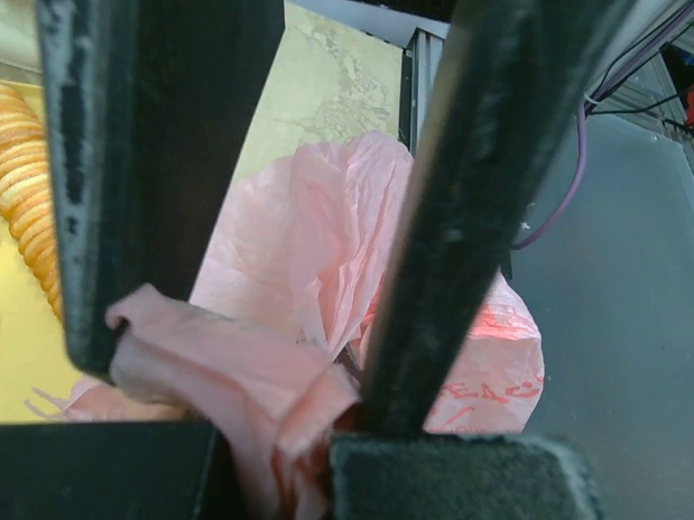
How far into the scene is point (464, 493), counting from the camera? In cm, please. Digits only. 3.2
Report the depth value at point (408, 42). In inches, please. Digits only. 27.0
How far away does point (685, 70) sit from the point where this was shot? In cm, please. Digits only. 99.7
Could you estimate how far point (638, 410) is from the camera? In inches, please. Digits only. 18.6
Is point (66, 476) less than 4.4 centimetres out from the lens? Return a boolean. True
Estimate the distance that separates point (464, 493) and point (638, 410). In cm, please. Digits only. 56.2
